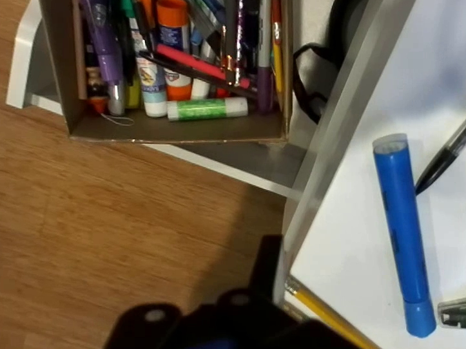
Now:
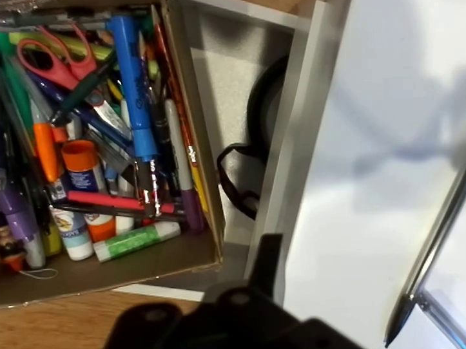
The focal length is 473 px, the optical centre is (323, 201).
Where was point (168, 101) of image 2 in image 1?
out of view
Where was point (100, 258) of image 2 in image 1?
[170, 117]
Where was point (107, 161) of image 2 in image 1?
[196, 23]
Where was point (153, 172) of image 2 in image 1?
[238, 40]
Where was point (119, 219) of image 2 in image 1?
[196, 85]
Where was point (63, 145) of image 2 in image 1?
out of view
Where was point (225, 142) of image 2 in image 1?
[303, 40]
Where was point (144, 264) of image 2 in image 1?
[211, 130]
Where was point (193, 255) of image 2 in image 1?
[260, 130]
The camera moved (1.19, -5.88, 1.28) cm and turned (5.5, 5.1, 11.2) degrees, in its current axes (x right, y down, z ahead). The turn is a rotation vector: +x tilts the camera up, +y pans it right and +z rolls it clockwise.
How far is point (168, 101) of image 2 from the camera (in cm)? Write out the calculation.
Match in image 1: out of view, so can't triangulate
Depth by eye ≈ 41.8 cm
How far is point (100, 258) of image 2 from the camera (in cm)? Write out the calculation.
Match in image 1: (170, 117)
Lens distortion: small
Corrected for the turn = (170, 117) rotated by (-5.5, -5.1, -11.2) degrees = (114, 197)
Shift in y = 197 - 258 = -61 px
Pixels from centre = 197 - 201 = -4 px
Depth = (focal length × move down - pixels from centre × move ahead) / shift = (473 × (-5.88) - (-4) × 1.28) / (-61) = (-2781.24 - (-5.12)) / (-61) = -2776.12 / (-61) = 45.5 cm
